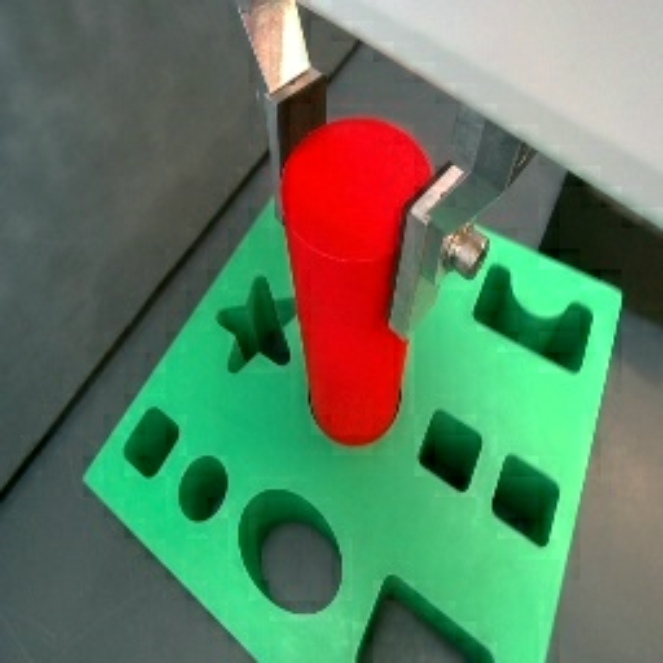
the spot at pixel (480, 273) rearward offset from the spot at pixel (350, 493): 4.8 cm.
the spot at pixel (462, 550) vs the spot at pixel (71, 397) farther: The spot at pixel (71, 397).
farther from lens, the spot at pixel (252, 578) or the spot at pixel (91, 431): The spot at pixel (91, 431).
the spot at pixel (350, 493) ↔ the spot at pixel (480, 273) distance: 13.2 cm.
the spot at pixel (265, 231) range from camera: 28.8 cm.
